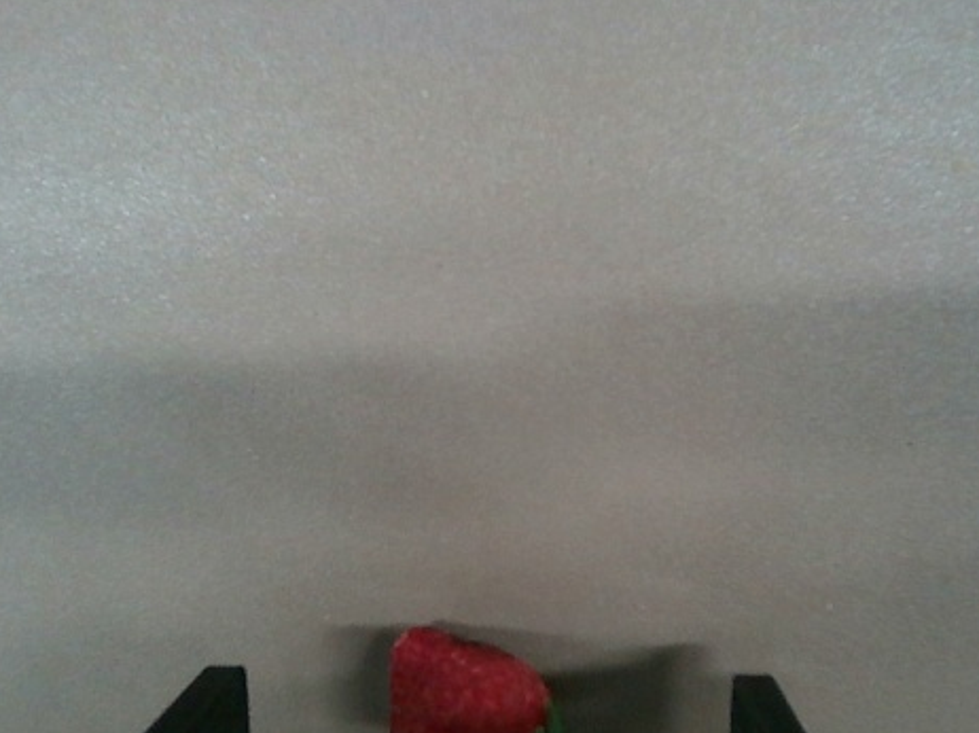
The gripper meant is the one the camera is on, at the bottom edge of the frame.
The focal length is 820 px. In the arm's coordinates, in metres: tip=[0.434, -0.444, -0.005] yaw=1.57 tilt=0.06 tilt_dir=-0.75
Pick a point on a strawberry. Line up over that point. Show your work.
Strawberry: at (473, 712)
Going straight down, the gripper lands at: (491, 719)
Error right in the image ≈ -0.002 m
Error up in the image ≈ 0.011 m
Image right, in the arm's axes = (cos(yaw), sin(yaw)) = (cos(1.57), sin(1.57)) = (0.001, 1.000)
Image up, in the arm's axes = (-sin(yaw), cos(yaw)) = (-1.000, 0.001)
Move = error right × image right + error up × image up = -0.002 × (0.001, 1.000) + 0.011 × (-1.000, 0.001) = (-0.011, -0.002) m
New position = tip + move = (0.434, -0.444) + (-0.011, -0.002) = (0.423, -0.446) m
Distance to move = √((-0.011)² + (-0.002)²) = 0.011 m
Lined up before the move (within 0.02 m)? 0.011 < 0.02, so yes
